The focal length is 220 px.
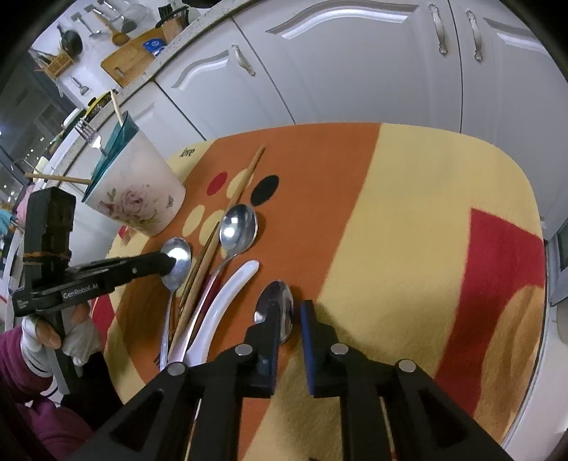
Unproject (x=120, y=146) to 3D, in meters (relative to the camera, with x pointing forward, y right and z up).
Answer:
(0.162, -0.175, 0.112)

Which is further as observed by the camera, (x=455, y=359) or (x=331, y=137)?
(x=331, y=137)

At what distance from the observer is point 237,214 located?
172 millimetres

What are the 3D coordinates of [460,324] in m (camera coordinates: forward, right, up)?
(0.085, 0.094, -0.039)

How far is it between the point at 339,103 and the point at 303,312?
0.514 meters

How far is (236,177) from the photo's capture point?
23.1 centimetres

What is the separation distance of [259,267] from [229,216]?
0.050m

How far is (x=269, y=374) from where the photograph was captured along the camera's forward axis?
70mm

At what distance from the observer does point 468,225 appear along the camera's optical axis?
0.105m

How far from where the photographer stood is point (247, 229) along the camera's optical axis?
0.547 feet

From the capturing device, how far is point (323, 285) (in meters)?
0.133

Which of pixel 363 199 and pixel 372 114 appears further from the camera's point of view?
pixel 372 114

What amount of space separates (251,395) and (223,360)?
17mm

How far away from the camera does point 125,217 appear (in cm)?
21.1

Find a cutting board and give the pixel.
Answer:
(131, 60)

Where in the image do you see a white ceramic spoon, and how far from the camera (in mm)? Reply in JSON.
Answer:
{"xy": [227, 301], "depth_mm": 144}

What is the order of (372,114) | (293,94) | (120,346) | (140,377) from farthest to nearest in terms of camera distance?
(293,94) → (372,114) → (120,346) → (140,377)

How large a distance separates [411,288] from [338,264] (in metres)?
0.048

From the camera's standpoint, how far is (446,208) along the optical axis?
0.117 meters
